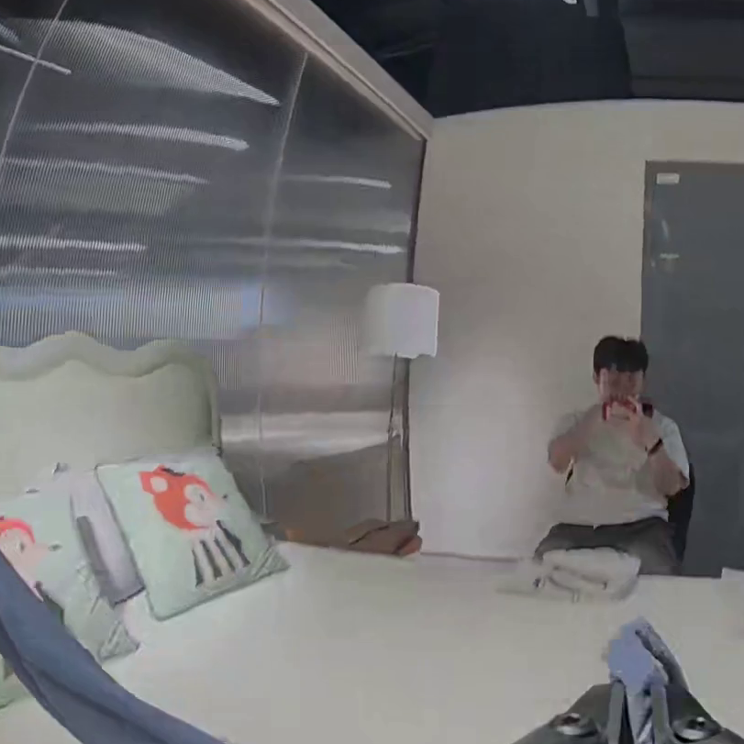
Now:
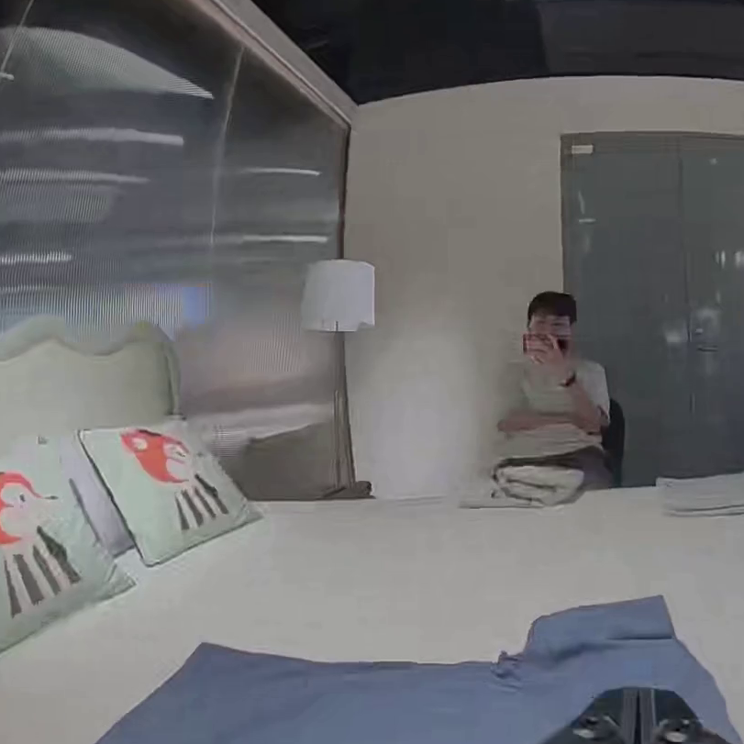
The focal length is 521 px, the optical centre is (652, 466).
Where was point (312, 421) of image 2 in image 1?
[370, 442]
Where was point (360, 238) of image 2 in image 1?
[430, 256]
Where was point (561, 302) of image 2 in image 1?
[633, 353]
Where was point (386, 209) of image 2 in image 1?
[460, 228]
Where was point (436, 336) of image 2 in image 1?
[504, 365]
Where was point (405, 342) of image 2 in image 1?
[471, 369]
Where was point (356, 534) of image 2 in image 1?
[378, 615]
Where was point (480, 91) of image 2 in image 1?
[562, 110]
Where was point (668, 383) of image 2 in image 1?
out of view
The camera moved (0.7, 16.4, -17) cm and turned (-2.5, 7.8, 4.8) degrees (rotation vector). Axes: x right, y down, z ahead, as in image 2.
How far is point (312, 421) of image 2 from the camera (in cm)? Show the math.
In image 1: (370, 442)
Lens distortion: too large to triangulate
Estimated depth ≈ 236.1 cm
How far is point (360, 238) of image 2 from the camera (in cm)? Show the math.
In image 1: (430, 256)
Lens distortion: too large to triangulate
Estimated depth ≈ 267.0 cm
